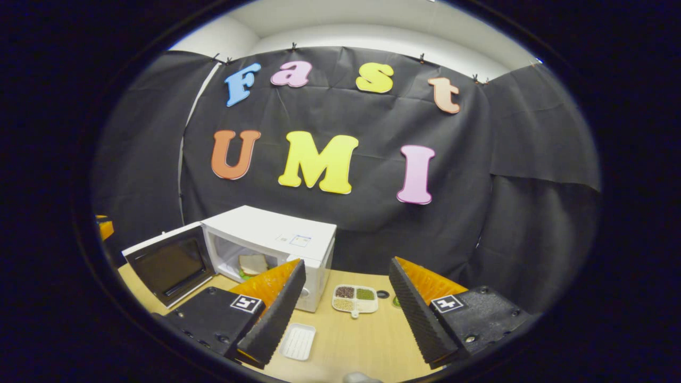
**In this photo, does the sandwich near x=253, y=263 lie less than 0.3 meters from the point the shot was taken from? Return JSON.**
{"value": false}

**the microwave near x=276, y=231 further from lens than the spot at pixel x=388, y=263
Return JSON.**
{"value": false}

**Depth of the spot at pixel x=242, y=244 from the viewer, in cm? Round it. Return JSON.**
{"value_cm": 40}

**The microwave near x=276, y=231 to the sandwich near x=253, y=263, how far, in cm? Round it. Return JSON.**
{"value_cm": 21}

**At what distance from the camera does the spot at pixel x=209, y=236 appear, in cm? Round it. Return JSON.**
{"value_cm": 43}

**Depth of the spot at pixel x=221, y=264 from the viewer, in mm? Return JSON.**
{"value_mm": 475}

